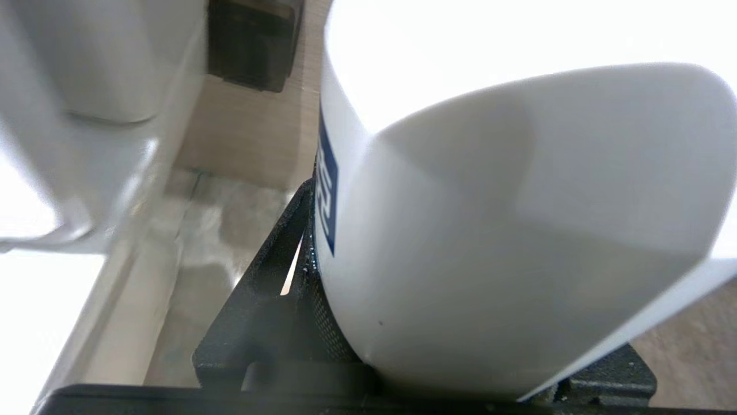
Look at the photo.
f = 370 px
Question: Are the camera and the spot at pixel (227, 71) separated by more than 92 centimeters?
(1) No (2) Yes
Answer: (1) No

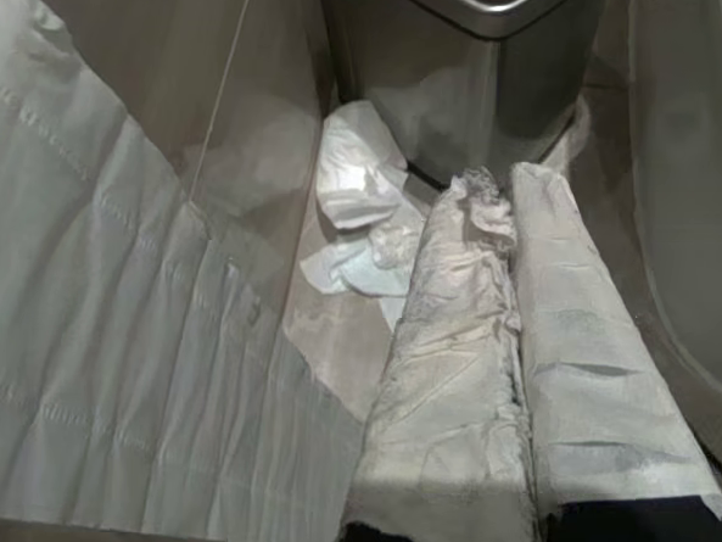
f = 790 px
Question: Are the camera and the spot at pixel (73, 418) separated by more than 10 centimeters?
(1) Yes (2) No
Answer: (1) Yes

